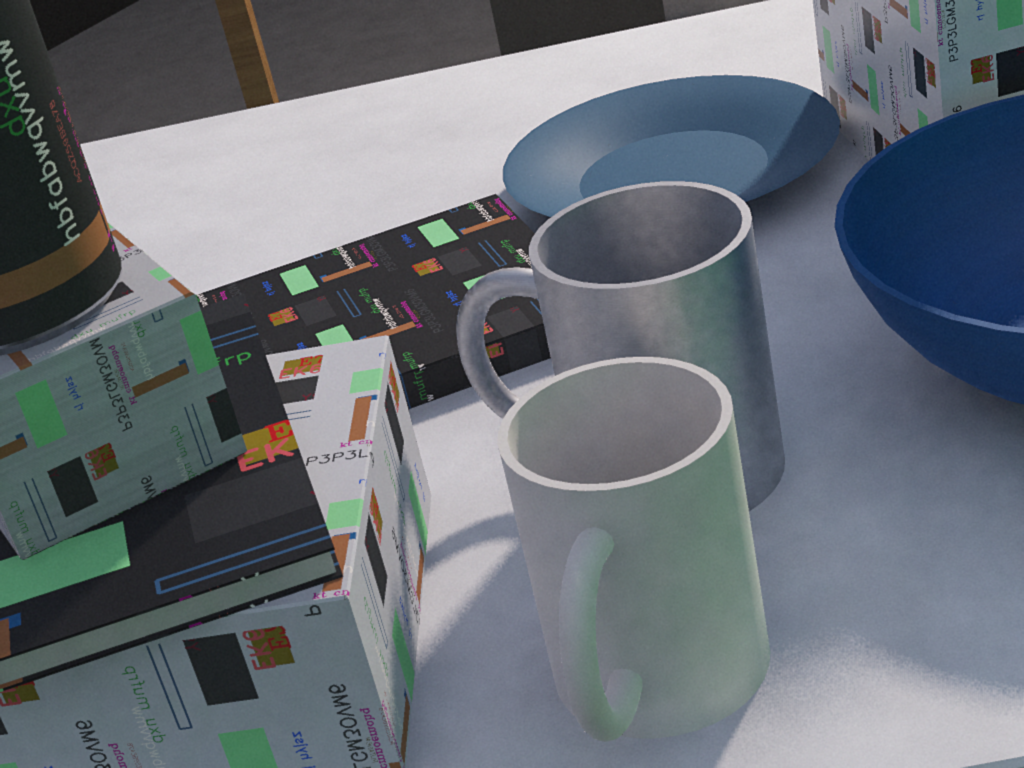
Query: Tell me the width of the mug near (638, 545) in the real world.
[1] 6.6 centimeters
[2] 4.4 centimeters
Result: 1
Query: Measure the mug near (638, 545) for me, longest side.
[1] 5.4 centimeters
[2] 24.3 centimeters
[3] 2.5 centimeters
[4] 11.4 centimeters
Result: 4
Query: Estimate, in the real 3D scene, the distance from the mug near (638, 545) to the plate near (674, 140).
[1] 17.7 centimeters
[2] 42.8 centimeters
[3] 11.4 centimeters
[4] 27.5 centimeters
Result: 2
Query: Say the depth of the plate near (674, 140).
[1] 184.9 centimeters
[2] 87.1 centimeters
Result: 2
